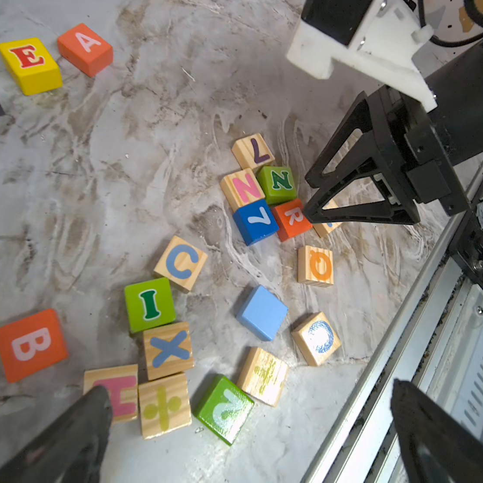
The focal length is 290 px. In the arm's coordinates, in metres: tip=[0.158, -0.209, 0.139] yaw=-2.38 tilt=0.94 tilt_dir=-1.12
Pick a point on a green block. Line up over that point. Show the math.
Green block: pixel (225, 405)
Going straight down, the gripper lands at: (187, 384)
Offset right in the picture ~ 0.026 m
Offset up in the picture ~ -0.013 m
Picture right, in the arm's axes = (cos(yaw), sin(yaw)) = (cos(-2.38), sin(-2.38)) = (-0.724, -0.690)
Picture up, in the arm's axes = (-sin(yaw), cos(yaw)) = (0.690, -0.724)
Move = offset right * picture right + offset up * picture up = 0.026 * (-0.724, -0.690) + (-0.013) * (0.690, -0.724) = (-0.028, -0.009) m
Target = tip + move = (0.158, -0.209) + (-0.028, -0.009) = (0.130, -0.218) m
Length of the move = sqrt((-0.028)**2 + (-0.009)**2) = 0.029 m
Lined up already (within 0.02 m)? 0.029 >= 0.02, so no
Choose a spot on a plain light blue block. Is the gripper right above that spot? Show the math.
Plain light blue block: pixel (263, 313)
Going straight down, the gripper lands at: (187, 384)
Offset right in the picture ~ 0.055 m
Offset up in the picture ~ 0.044 m
Picture right, in the arm's axes = (cos(yaw), sin(yaw)) = (cos(-2.38), sin(-2.38)) = (-0.724, -0.690)
Picture up, in the arm's axes = (-sin(yaw), cos(yaw)) = (0.690, -0.724)
Move = offset right * picture right + offset up * picture up = 0.055 * (-0.724, -0.690) + 0.044 * (0.690, -0.724) = (-0.009, -0.070) m
Target = tip + move = (0.158, -0.209) + (-0.009, -0.070) = (0.149, -0.279) m
Length of the move = sqrt((-0.009)**2 + (-0.070)**2) = 0.071 m
Lined up (within 0.02 m)? 0.071 >= 0.02, so no
